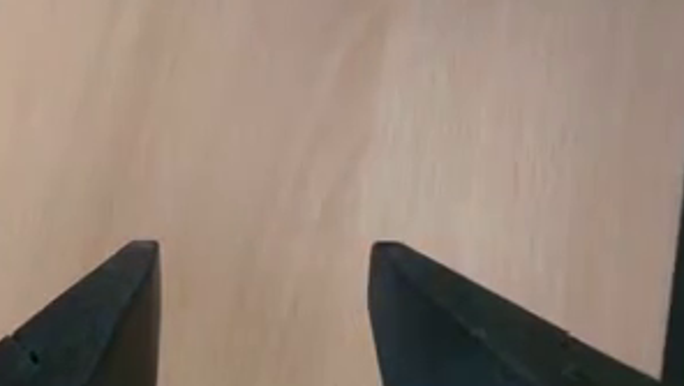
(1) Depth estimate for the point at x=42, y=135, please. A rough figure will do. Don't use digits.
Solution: one hundred seventy-seven millimetres
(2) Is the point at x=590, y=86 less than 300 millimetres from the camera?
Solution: yes
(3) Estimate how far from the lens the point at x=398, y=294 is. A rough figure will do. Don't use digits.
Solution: ninety-six millimetres
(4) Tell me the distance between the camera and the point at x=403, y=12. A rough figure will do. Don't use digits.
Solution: one hundred ninety-five millimetres
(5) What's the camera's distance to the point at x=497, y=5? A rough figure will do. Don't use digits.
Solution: one hundred ninety-nine millimetres
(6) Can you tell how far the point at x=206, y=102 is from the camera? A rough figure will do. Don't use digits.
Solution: one hundred eighty-four millimetres
